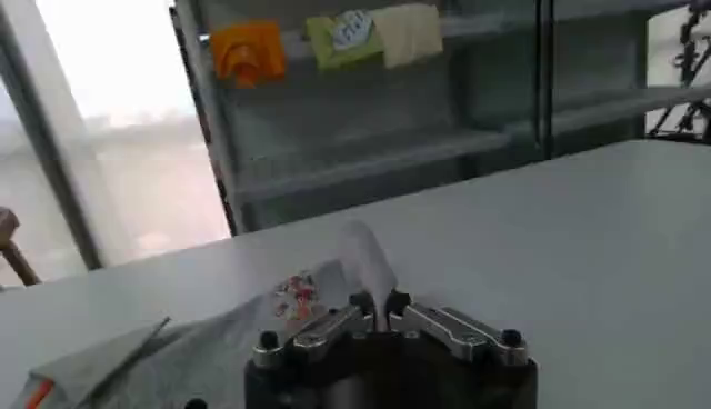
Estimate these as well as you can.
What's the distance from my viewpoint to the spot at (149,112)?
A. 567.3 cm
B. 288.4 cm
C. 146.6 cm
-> C. 146.6 cm
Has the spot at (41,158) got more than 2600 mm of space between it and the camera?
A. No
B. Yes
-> A. No
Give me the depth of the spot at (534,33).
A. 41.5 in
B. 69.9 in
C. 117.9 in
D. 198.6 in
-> A. 41.5 in
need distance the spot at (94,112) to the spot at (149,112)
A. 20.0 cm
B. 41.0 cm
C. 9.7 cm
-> A. 20.0 cm
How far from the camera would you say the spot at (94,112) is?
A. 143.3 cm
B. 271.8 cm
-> A. 143.3 cm
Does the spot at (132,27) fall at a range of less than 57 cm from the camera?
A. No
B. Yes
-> A. No
